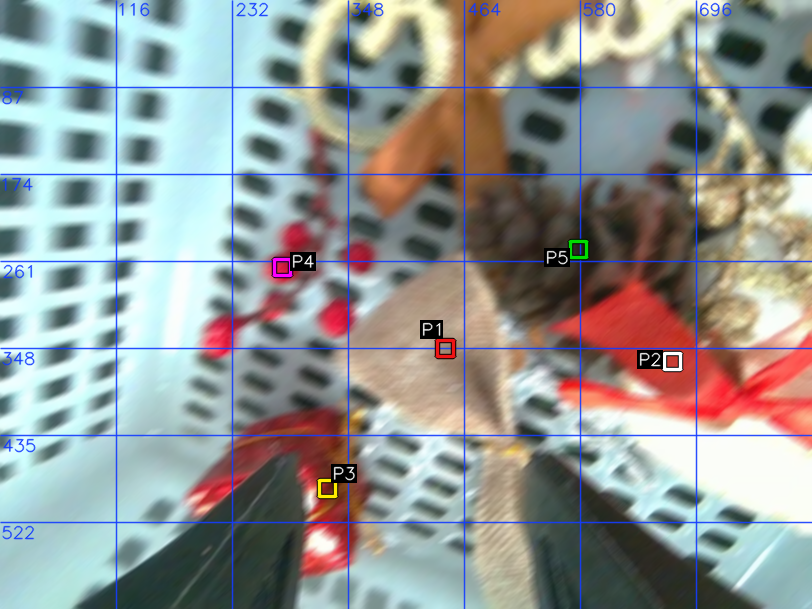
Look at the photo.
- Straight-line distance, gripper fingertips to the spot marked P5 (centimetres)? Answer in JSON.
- {"estimate_cm": 5.4}
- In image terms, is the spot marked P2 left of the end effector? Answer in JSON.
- {"estimate": false}
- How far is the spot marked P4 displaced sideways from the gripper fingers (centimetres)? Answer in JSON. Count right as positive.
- {"right_cm": -3.4}
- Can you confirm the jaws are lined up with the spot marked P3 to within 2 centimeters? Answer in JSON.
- {"estimate": false}
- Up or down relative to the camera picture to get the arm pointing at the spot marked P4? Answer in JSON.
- {"estimate": "up"}
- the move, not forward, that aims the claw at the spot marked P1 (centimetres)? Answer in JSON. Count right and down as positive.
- {"right_cm": 0.7, "down_cm": -1.0}
